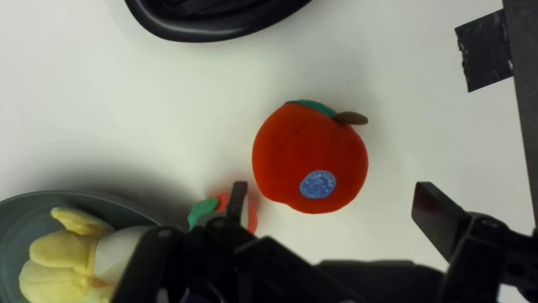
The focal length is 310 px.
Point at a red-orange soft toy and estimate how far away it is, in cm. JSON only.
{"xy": [309, 152], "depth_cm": 19.4}
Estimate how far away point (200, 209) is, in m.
0.24
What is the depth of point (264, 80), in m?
0.24
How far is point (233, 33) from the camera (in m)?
0.21
